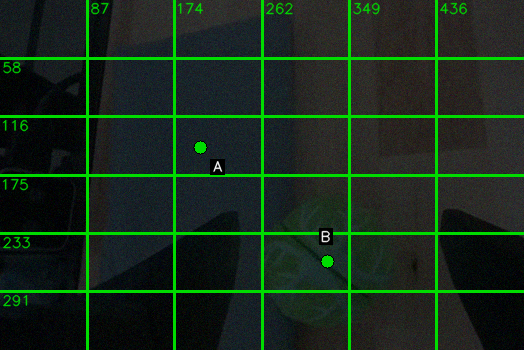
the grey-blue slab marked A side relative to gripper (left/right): Left.
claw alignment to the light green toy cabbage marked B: Left 2 mm; down 25 mm.
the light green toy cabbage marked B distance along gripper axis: 17 mm.
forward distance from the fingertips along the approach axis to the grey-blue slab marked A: 92 mm.
